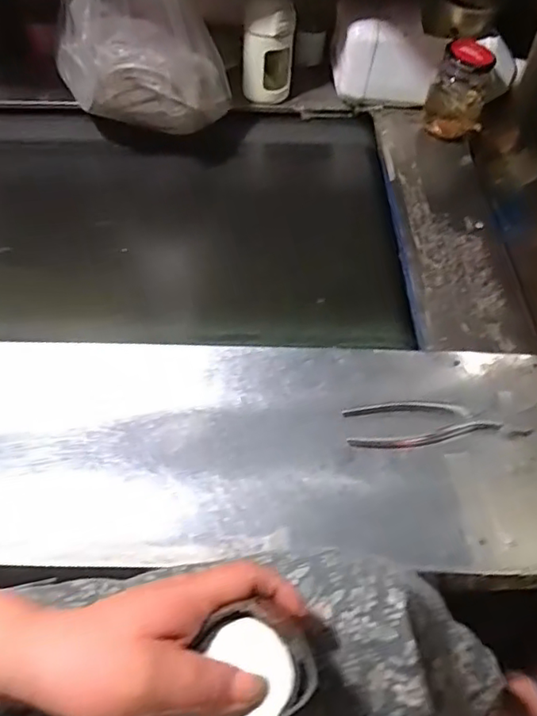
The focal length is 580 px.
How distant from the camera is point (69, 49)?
0.780 metres

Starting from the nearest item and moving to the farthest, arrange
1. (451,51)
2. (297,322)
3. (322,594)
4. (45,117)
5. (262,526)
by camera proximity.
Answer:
(322,594) < (262,526) < (297,322) < (451,51) < (45,117)

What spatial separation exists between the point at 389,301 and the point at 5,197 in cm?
57.6

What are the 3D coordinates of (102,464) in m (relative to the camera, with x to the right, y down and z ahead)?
(-0.156, 0.099, 0.554)

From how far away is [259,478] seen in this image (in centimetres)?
54.8

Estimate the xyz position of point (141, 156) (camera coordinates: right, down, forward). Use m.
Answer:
(-0.189, -0.300, 0.845)

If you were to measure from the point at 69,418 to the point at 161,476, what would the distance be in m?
0.110

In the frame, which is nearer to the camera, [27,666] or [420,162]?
[27,666]

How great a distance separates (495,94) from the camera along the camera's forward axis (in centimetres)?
88.6

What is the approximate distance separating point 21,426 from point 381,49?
2.397 ft

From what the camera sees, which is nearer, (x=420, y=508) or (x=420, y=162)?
(x=420, y=508)

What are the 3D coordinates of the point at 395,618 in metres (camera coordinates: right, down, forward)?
(0.081, 0.165, 0.383)

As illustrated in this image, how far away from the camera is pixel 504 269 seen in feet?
2.378

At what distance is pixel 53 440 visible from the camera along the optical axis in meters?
0.561

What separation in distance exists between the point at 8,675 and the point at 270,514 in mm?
274

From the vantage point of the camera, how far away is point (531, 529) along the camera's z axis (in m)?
0.522

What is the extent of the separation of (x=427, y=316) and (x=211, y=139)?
1.471 ft

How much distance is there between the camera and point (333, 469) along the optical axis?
55.1 cm

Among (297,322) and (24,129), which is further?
(24,129)

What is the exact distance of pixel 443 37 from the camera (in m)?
0.846

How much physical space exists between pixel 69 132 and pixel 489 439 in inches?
29.66

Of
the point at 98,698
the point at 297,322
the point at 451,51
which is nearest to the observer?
the point at 98,698

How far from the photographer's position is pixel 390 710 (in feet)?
1.251
